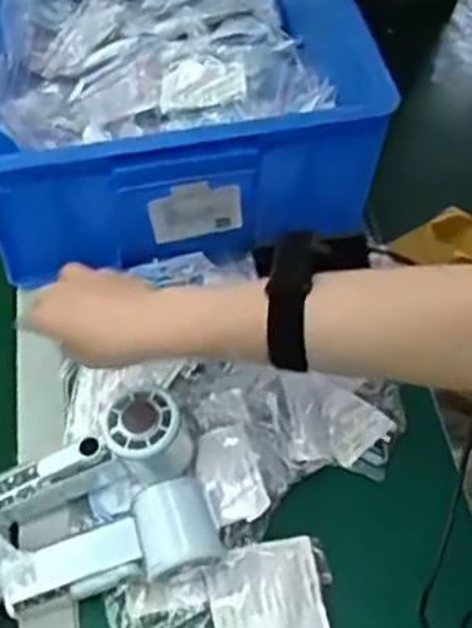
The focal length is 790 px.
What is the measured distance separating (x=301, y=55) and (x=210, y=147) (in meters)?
0.255

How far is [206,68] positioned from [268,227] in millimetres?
166

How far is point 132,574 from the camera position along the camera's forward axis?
1.794 ft

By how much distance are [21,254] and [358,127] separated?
301mm

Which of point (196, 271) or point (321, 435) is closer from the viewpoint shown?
point (321, 435)

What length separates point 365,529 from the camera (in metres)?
0.604

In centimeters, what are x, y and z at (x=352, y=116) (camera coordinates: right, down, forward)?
(9.1, -15.6, 62.3)

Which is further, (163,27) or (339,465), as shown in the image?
(163,27)

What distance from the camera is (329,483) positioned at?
2.023 feet

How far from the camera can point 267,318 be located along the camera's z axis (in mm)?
460

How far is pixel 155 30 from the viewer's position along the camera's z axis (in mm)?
798

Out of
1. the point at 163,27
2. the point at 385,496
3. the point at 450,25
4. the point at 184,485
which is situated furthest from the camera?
the point at 450,25

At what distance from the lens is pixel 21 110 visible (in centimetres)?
70.7

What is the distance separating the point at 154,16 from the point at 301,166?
28.1 cm

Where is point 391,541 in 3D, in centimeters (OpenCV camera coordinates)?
(11.5, 16.9, 60.2)

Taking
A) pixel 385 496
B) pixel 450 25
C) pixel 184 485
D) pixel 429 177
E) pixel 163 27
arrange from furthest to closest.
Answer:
1. pixel 450 25
2. pixel 429 177
3. pixel 163 27
4. pixel 385 496
5. pixel 184 485

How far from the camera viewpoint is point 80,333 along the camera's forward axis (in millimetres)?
504

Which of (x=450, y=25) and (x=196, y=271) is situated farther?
(x=450, y=25)

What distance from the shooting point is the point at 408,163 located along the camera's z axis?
5.340ft

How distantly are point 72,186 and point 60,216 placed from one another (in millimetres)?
36

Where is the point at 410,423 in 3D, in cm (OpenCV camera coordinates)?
(13.5, 8.5, 62.8)

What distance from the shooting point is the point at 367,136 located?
64.7cm

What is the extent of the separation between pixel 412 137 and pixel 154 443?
119.0 centimetres
